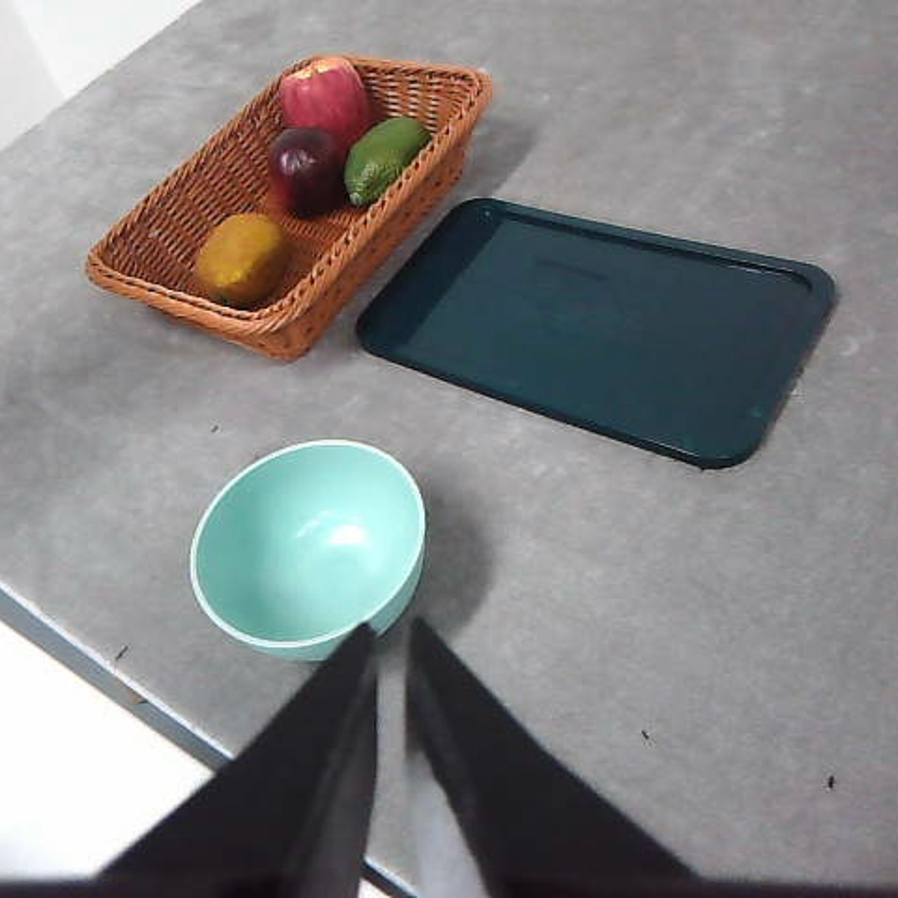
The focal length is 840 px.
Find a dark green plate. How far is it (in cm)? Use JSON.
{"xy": [665, 345], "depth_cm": 50.6}
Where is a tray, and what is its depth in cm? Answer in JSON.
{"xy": [141, 260], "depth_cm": 62.2}
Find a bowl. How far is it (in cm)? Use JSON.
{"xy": [307, 543], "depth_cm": 45.5}
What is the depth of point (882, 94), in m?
0.610
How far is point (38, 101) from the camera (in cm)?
151.9
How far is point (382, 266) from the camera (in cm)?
61.7
